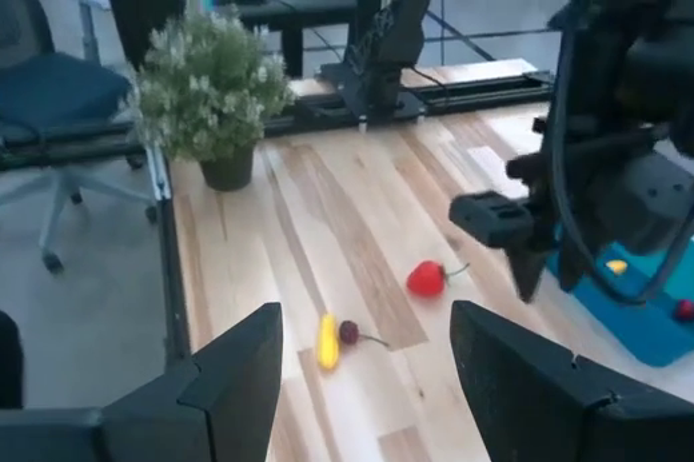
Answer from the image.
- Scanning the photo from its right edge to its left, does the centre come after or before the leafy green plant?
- before
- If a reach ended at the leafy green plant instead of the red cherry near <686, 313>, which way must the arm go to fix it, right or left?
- right
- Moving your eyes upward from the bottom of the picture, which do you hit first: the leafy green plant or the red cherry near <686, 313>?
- the red cherry
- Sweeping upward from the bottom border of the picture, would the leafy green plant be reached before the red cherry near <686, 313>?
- no
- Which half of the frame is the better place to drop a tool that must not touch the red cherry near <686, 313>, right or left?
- left
